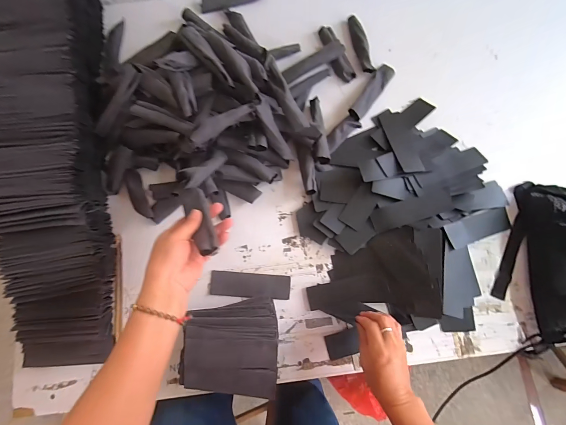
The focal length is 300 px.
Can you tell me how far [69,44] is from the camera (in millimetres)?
530

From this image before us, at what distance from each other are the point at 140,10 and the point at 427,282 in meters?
0.842

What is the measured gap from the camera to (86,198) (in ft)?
1.646

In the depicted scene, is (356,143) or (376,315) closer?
(376,315)

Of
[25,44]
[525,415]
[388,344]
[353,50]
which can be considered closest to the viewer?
[388,344]

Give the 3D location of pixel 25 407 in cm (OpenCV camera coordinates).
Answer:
(-45.2, 34.2, 51.1)

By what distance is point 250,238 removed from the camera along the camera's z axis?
59.3cm

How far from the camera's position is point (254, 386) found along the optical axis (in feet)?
1.580

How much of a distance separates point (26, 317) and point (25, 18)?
546mm

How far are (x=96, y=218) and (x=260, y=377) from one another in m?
0.397

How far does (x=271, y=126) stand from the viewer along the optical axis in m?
0.551

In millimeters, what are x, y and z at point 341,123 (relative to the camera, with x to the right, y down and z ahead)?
(122, -185, 621)

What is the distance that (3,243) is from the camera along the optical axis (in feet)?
1.608

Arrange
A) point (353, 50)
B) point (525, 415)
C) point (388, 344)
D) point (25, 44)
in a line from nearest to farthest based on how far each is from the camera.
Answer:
point (388, 344) → point (25, 44) → point (353, 50) → point (525, 415)

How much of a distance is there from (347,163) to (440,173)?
0.180 m

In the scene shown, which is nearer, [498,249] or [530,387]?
[498,249]

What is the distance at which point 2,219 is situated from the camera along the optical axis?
476mm

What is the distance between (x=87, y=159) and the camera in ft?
1.742

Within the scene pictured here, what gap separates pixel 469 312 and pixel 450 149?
0.324 metres

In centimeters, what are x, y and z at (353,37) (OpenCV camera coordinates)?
(15.9, -39.4, 67.3)

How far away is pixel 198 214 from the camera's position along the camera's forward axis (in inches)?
17.20

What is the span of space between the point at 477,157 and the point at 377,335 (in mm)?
418

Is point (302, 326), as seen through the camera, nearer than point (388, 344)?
No
